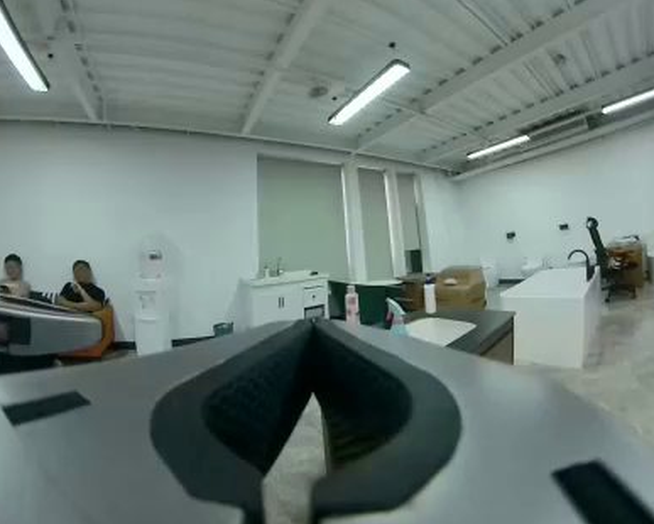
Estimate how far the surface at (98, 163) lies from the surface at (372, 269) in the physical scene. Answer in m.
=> 4.25
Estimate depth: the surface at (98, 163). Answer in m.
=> 2.25
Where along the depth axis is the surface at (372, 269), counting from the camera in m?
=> 4.37
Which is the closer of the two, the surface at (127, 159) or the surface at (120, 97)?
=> surface at (120, 97)
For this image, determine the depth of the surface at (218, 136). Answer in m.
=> 2.98
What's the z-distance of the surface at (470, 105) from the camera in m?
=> 2.81
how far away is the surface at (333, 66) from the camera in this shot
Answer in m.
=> 1.97
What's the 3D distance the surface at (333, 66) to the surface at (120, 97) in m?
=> 2.41
